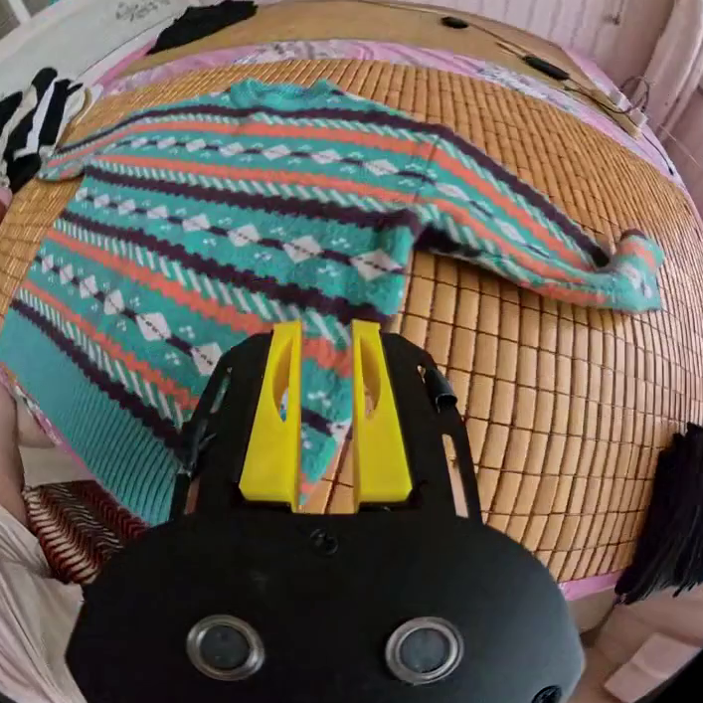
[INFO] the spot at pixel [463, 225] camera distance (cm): 28.0
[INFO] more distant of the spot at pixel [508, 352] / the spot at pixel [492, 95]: spot at pixel [492, 95]
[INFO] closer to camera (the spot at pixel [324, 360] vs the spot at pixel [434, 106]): spot at pixel [324, 360]
